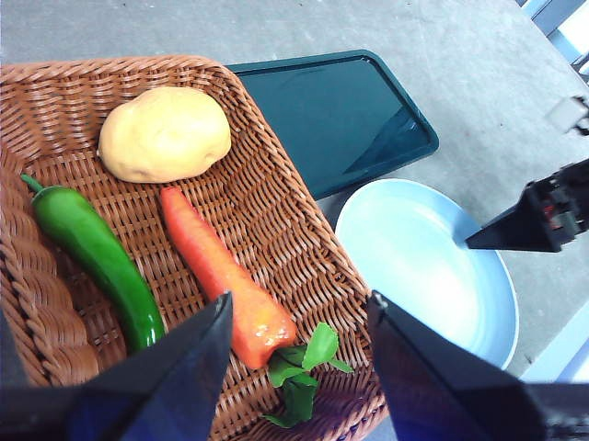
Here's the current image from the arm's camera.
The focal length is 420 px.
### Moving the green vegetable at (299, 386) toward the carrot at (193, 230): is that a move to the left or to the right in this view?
Left

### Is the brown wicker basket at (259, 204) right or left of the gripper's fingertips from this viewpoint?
Left

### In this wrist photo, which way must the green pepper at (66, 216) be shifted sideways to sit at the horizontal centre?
Right

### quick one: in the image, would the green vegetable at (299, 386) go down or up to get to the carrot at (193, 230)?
Up

